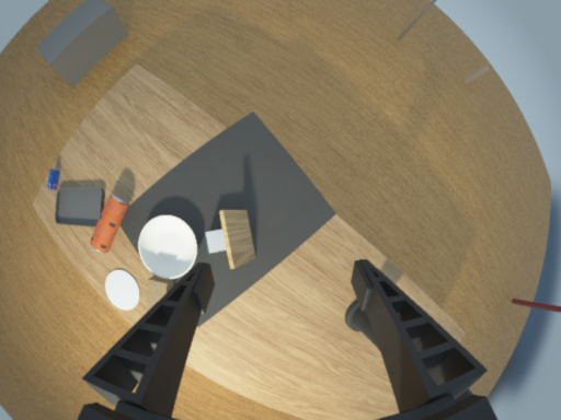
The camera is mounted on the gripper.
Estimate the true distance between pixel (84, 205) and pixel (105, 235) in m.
0.137

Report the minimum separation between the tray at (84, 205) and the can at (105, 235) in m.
0.009

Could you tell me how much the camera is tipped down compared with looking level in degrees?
79

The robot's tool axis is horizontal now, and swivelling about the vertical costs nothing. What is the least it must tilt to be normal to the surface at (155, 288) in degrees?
89

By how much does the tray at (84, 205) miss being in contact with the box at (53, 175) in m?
0.019

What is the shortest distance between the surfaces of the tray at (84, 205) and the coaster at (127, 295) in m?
0.113

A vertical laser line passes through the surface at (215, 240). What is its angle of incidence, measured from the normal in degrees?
0

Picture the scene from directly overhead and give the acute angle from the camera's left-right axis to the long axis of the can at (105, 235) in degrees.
62

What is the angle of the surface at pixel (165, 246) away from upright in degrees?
90

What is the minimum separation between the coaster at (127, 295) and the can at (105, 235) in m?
0.048

